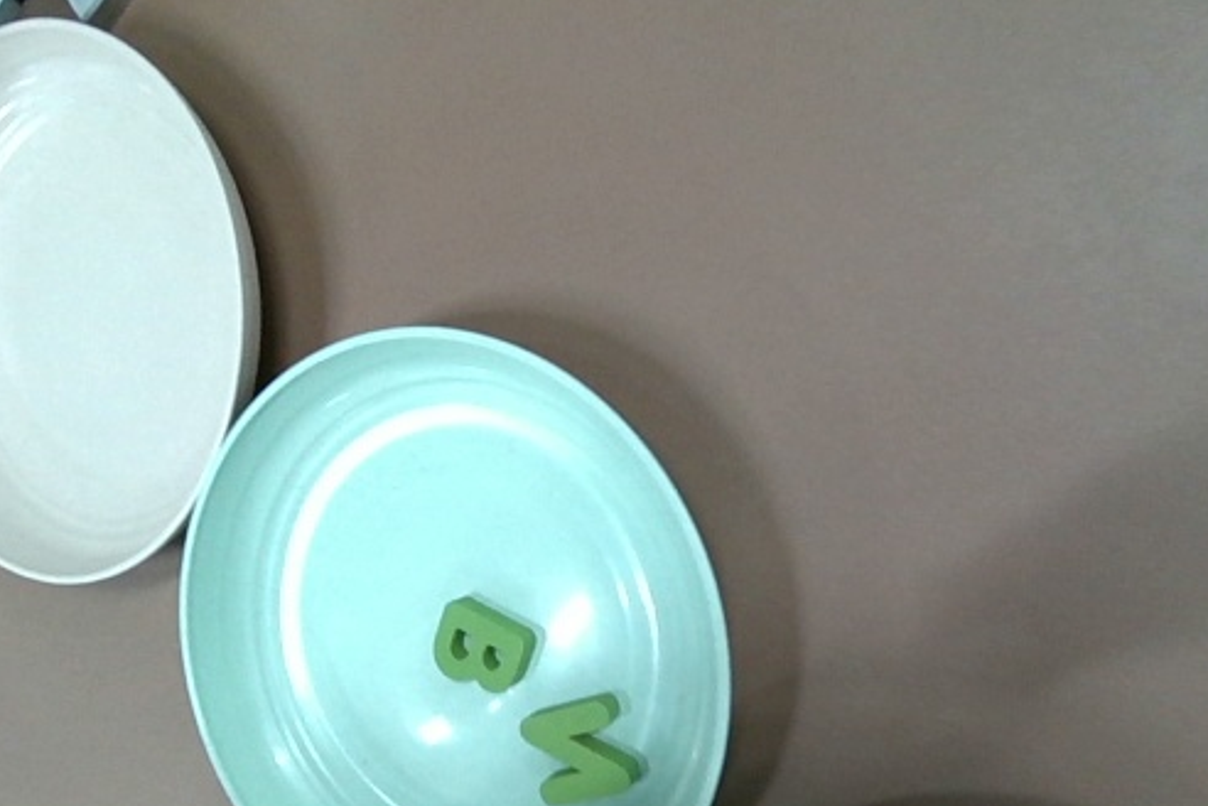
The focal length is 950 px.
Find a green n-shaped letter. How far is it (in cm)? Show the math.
Position in the image: (602, 772)
Endpoints: (567, 704), (597, 798)
Apparent size = √((597 − 567)² + (798 − 704)²) = 99 px
Physical size ≈ 3.0 cm
Depth = focal length × physical size / apparent size = 950 × 3.0 / 99 = 28.8 cm
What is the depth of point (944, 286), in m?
0.248
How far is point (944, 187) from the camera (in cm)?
24.5
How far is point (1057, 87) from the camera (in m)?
0.233
